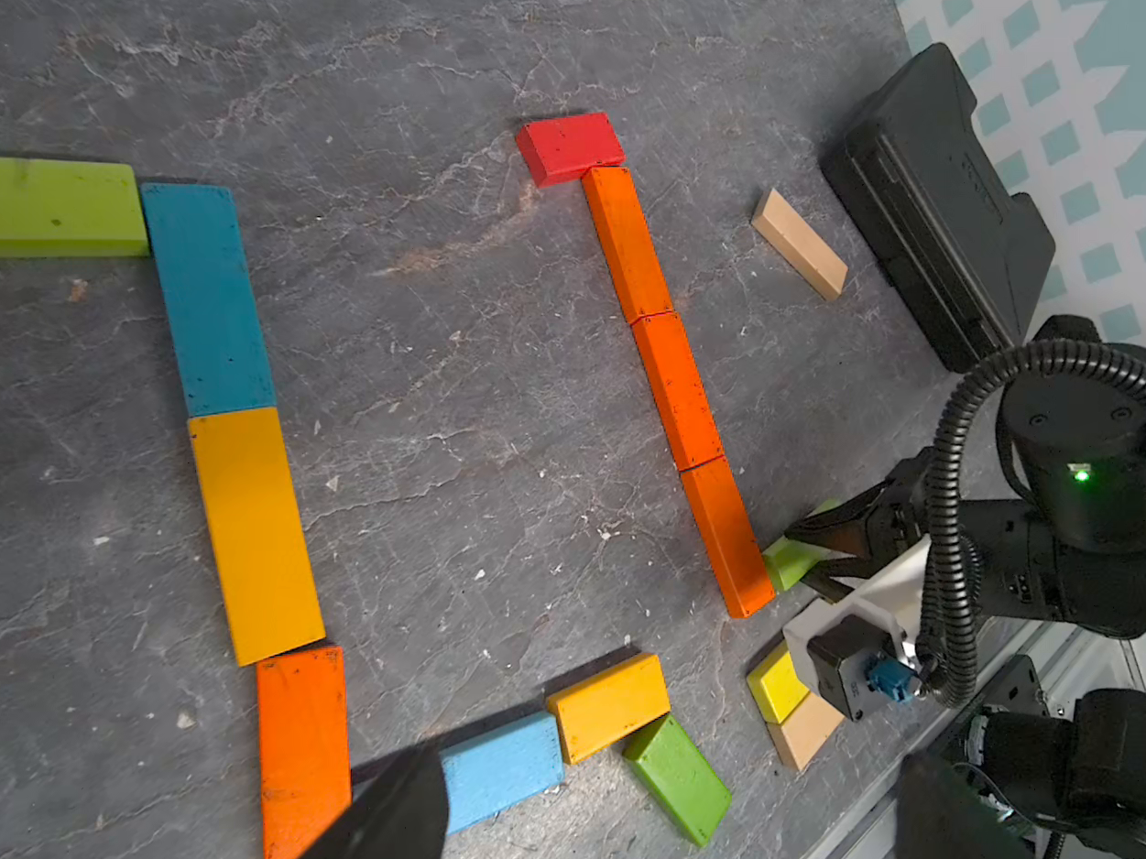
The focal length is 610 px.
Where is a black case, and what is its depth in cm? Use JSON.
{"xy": [961, 239], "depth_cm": 51.1}
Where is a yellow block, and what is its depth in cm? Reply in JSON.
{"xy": [240, 449], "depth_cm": 23.9}
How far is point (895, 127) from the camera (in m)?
0.48
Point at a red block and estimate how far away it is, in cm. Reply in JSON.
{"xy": [570, 144], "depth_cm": 36.1}
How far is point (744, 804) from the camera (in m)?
0.35
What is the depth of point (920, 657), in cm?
27.6
